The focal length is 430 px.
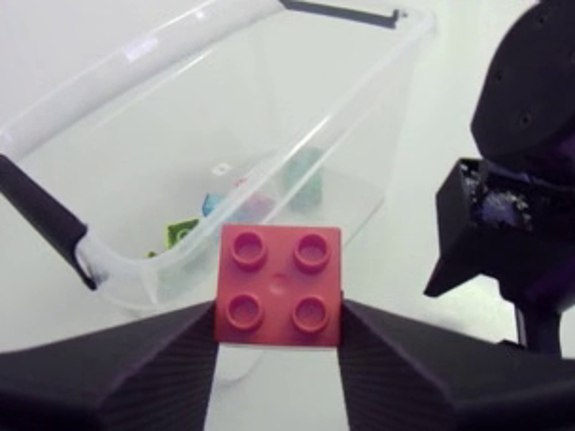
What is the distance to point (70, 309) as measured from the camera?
343 millimetres

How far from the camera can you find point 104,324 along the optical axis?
0.331 m

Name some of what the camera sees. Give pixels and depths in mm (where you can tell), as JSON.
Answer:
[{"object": "red square duplo brick", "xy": [278, 282], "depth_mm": 105}, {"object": "clear plastic container", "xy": [142, 50]}]

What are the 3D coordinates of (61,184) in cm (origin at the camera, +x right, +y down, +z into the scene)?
(-15.8, -2.1, 27.1)

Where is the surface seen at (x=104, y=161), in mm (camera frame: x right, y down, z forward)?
(-136, -39, 297)

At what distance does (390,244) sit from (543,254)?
19.9 centimetres

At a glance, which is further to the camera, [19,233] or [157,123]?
[19,233]

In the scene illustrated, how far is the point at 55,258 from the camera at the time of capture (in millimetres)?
385

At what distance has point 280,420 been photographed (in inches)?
10.59

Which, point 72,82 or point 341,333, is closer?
point 341,333

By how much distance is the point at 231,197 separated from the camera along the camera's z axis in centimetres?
16.5

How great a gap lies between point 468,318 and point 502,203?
0.550 feet

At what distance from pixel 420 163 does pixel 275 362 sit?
0.824ft

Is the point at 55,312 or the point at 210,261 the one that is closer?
the point at 210,261

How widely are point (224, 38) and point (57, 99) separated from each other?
0.522 ft

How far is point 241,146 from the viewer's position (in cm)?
41.7

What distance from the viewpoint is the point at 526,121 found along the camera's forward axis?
0.397 ft

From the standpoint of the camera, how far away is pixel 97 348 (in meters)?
0.060
